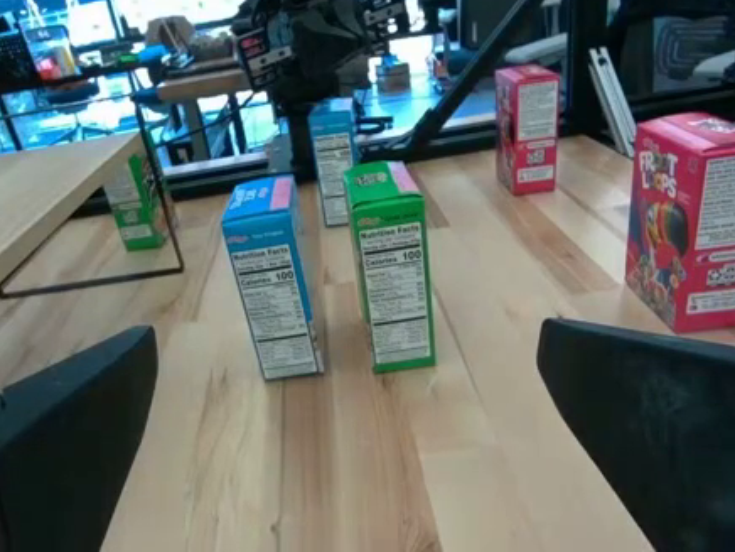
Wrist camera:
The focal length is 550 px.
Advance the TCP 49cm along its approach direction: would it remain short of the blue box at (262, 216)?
no
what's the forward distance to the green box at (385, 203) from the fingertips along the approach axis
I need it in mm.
219mm ahead.
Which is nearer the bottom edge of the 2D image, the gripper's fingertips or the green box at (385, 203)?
The gripper's fingertips are nearer the bottom of the 2D image than the green box at (385, 203).
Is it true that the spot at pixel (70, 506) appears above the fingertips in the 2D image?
No.
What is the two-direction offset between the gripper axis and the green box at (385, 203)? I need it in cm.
Move the gripper 4.3cm to the right and 2.7cm down.
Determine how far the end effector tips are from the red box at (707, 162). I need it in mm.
The gap is 311mm.
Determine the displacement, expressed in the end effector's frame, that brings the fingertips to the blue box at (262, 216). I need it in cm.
Using the gripper's own axes, the move from the fingertips to the blue box at (262, 216) is 3.1cm to the left, 3.8cm down and 22.9cm forward.
